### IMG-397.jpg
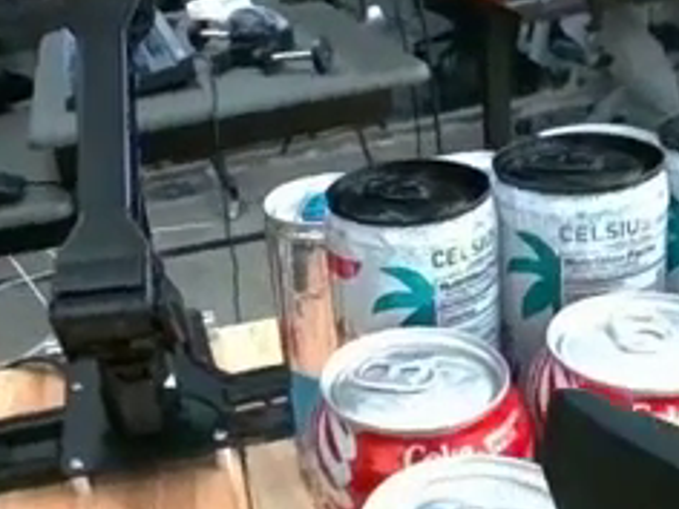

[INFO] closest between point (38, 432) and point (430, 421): Point (430, 421)
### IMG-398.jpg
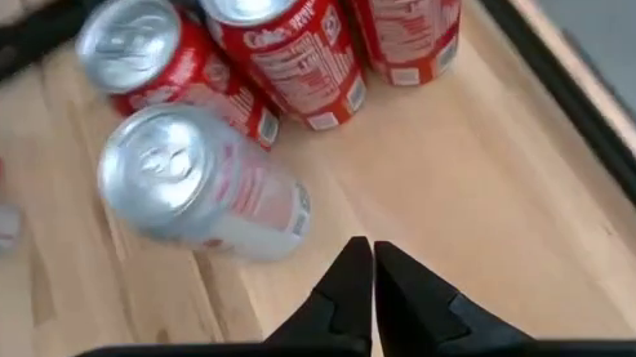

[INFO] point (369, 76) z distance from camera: 0.29 m
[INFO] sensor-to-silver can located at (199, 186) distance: 0.17 m
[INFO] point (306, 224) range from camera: 0.27 m
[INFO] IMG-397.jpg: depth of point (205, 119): 0.97 m
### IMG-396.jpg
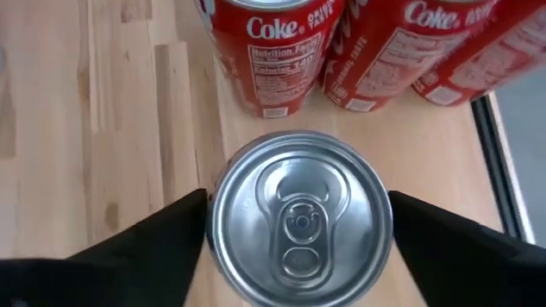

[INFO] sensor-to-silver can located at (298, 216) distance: 0.09 m
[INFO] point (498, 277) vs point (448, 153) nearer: Point (498, 277)
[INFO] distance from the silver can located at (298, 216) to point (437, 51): 0.09 m
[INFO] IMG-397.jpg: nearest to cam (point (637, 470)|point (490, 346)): Point (637, 470)
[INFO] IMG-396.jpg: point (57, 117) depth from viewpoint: 0.37 m
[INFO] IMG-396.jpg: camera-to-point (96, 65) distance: 0.38 m
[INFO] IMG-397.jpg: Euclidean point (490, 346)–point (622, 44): 2.93 m
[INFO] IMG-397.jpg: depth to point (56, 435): 0.70 m
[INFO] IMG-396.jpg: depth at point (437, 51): 0.12 m
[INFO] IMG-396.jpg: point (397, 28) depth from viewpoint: 0.11 m
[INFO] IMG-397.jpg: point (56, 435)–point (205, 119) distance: 0.40 m
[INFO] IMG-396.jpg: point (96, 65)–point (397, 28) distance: 0.40 m
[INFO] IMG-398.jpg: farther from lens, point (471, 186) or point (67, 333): Point (67, 333)
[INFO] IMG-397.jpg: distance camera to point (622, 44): 3.03 m
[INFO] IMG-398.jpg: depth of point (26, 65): 0.61 m
